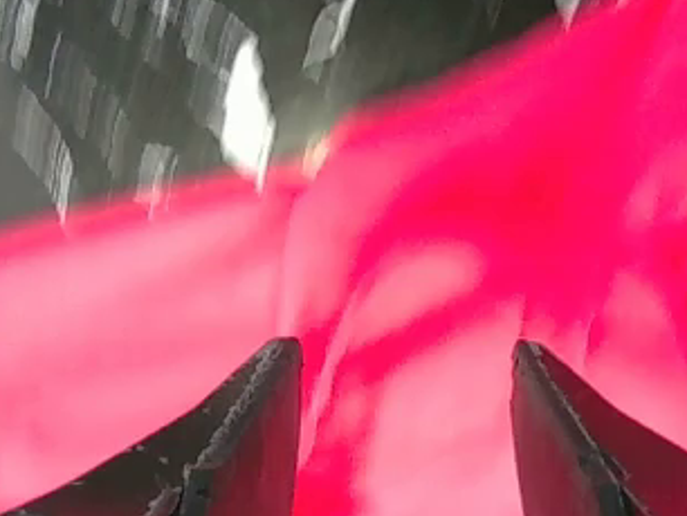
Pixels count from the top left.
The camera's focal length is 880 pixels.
camera depth of pixel column 214, row 420	10.9 centimeters
pixel column 521, row 149 depth estimate	23.4 centimeters
more distant of pixel column 86, row 34 / pixel column 636, row 357	pixel column 86, row 34
pixel column 468, row 418 depth estimate	25.8 centimeters
spatial distance pixel column 521, row 149 to pixel column 468, row 418	8.1 centimeters
pixel column 30, row 229 z-depth	29.6 centimeters
pixel column 501, row 487 distance from viewpoint	26.0 centimeters
